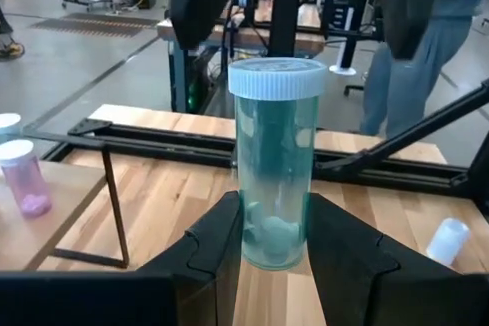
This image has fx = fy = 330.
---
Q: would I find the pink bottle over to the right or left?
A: Left.
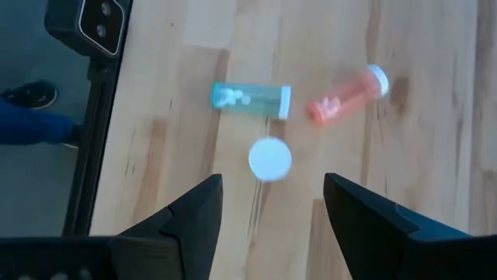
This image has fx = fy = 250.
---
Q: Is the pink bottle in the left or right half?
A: Right.
